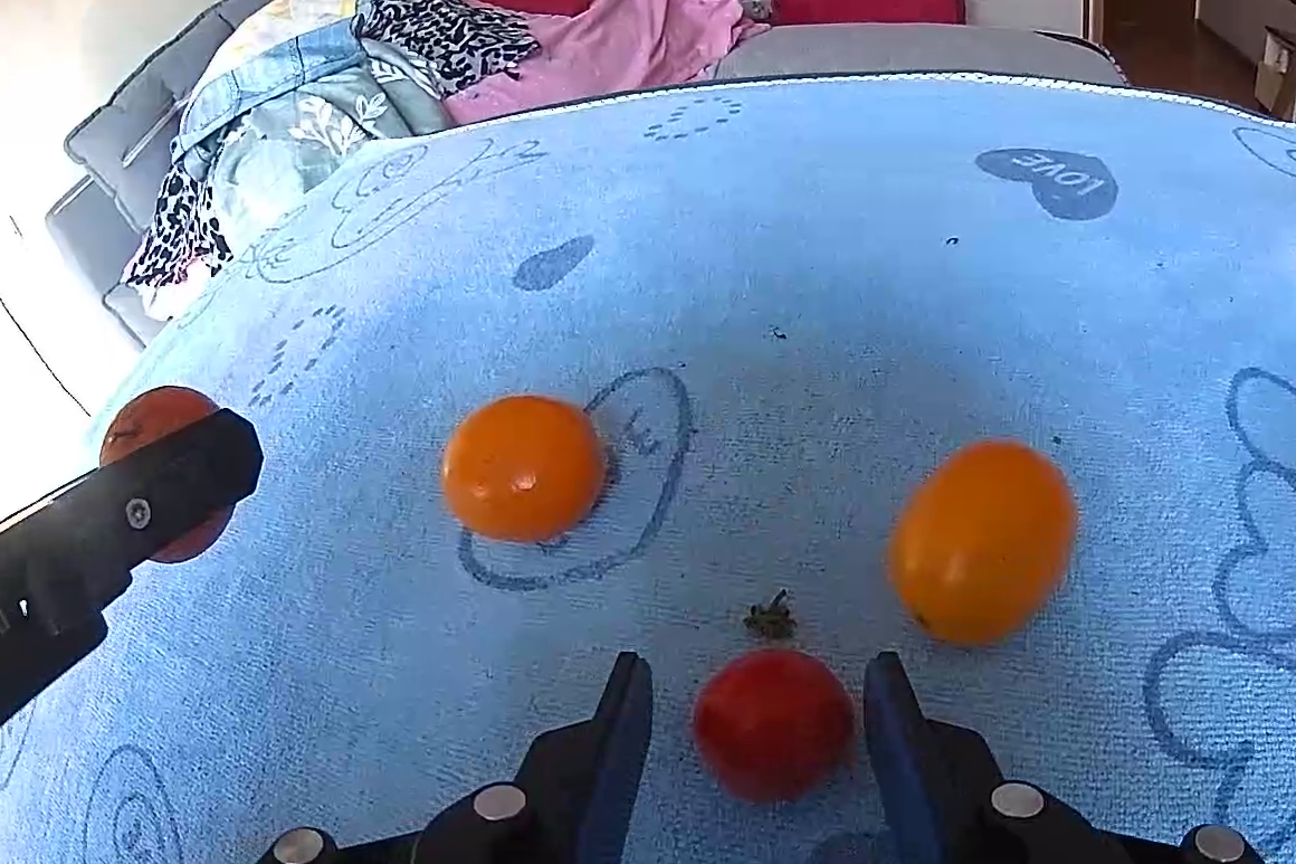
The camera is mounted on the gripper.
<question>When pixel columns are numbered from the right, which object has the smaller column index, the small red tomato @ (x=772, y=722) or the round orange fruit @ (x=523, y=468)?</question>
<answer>The small red tomato</answer>
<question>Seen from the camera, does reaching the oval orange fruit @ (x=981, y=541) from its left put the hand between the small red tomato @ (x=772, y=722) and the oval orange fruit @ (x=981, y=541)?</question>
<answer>Yes</answer>
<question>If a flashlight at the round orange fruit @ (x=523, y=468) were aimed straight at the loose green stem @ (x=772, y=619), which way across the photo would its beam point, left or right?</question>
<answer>Right</answer>
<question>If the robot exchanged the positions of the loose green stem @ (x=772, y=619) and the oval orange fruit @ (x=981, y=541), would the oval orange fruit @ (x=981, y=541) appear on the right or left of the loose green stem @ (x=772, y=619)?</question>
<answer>Left</answer>
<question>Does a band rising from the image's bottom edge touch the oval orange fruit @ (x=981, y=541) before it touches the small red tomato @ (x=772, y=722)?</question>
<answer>No</answer>
